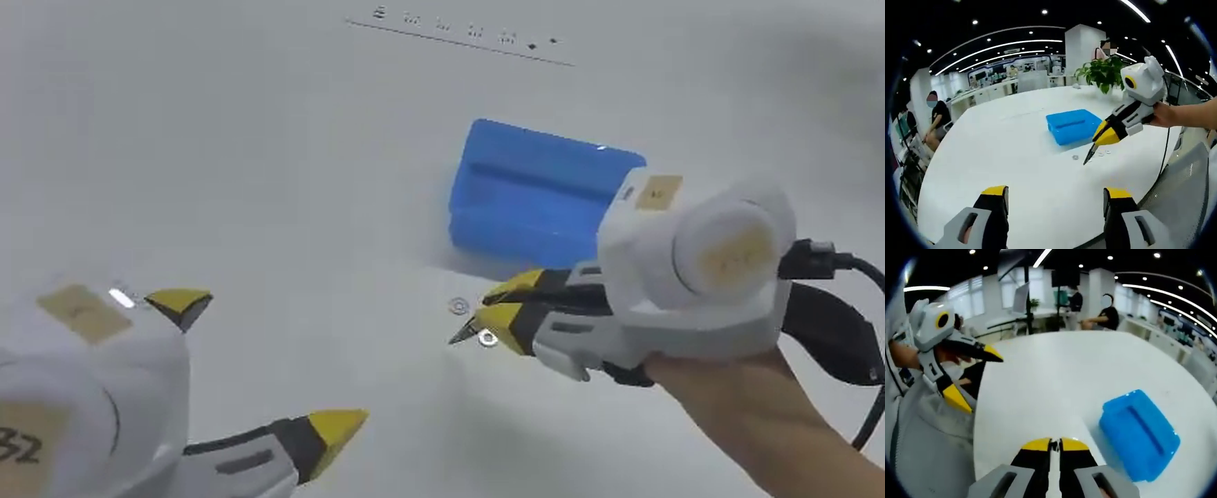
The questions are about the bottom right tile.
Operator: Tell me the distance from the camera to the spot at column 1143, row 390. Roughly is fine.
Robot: Roughly 283 mm.
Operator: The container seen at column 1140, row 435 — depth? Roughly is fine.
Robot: It's roughly 170 mm from the lens.
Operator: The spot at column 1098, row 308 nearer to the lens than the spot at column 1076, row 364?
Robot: No.
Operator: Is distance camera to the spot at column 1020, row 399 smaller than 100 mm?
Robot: No.
